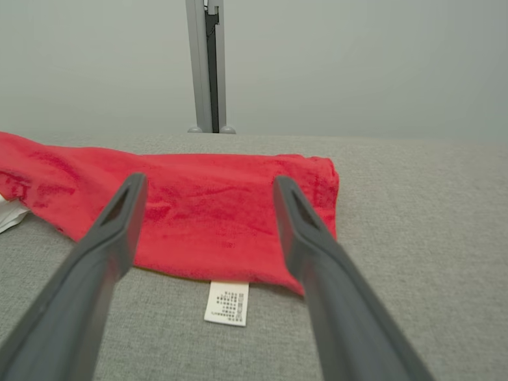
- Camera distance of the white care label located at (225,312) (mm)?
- 195 mm
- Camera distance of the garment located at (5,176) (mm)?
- 262 mm
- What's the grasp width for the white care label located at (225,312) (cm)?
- 2.5 cm
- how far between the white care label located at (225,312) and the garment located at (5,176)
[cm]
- 20.9 cm
